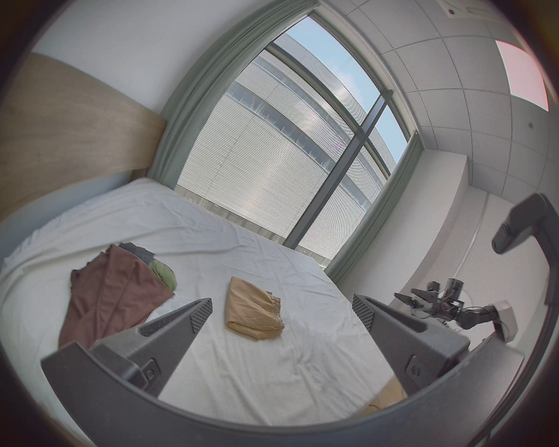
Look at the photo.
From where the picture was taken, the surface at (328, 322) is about 77.7 centimeters away.
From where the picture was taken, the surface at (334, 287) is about 139.5 centimeters away.
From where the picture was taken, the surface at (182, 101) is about 80.5 centimeters away.
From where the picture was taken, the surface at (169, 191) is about 102.0 centimeters away.
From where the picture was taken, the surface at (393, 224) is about 190.8 centimeters away.
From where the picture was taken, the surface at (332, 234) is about 190.9 centimeters away.
